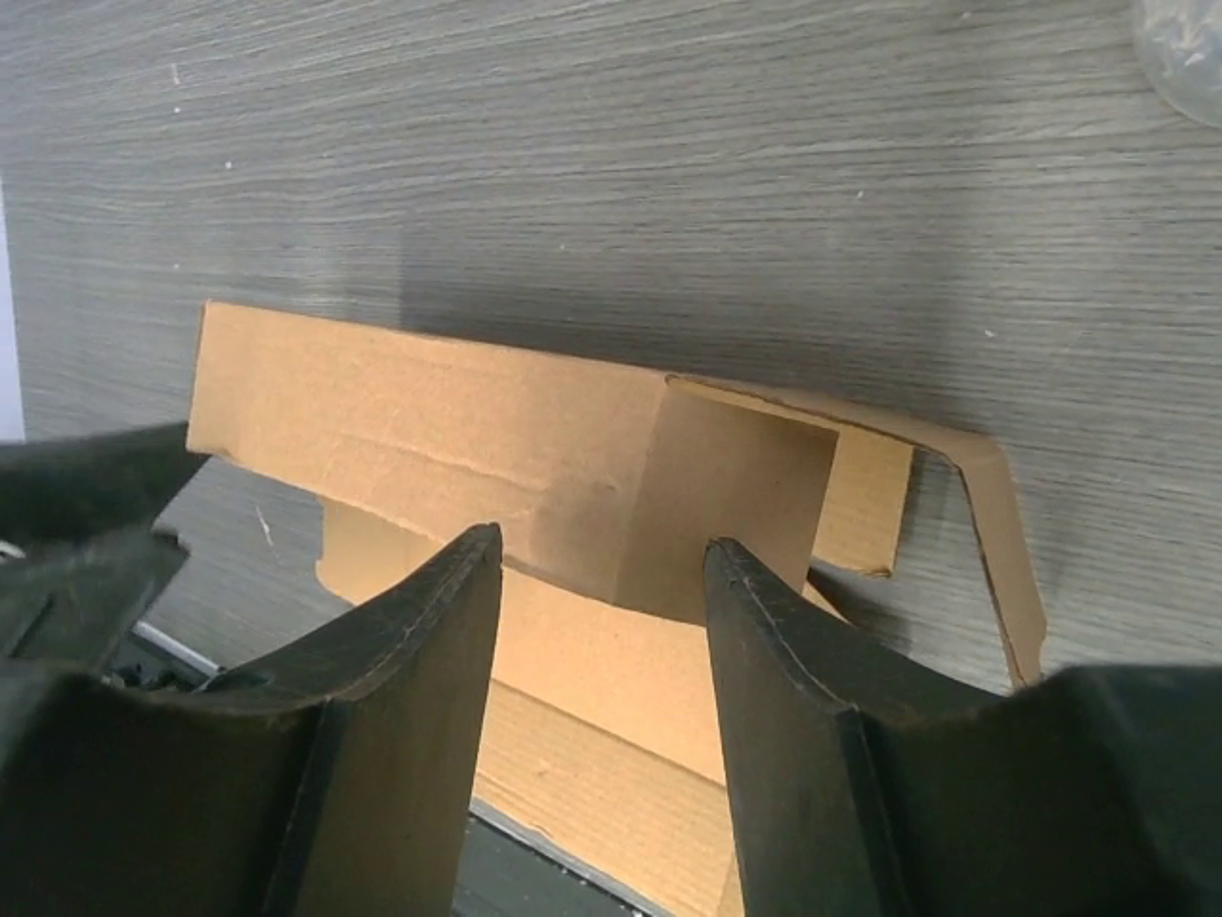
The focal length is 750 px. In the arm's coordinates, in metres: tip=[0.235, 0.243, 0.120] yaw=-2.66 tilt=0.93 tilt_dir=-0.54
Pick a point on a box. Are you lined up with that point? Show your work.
Box: pixel (608, 469)
Spot straight below the gripper: (610, 544)
Offset right in the picture ≈ -0.004 m
Offset up in the picture ≈ 0.014 m
Picture right, in the arm's axes = (cos(yaw), sin(yaw)) = (cos(-2.66), sin(-2.66)) = (-0.886, -0.463)
Picture up, in the arm's axes = (-sin(yaw), cos(yaw)) = (0.463, -0.886)
Move = offset right · picture right + offset up · picture up = -0.004 · (-0.886, -0.463) + 0.014 · (0.463, -0.886) = (0.010, -0.011) m
Target = tip + move = (0.235, 0.243) + (0.010, -0.011) = (0.245, 0.232) m
Distance to move = √(0.010² + (-0.011)²) = 0.015 m
Lined up (within 0.02 m)? 0.015 < 0.02, so yes
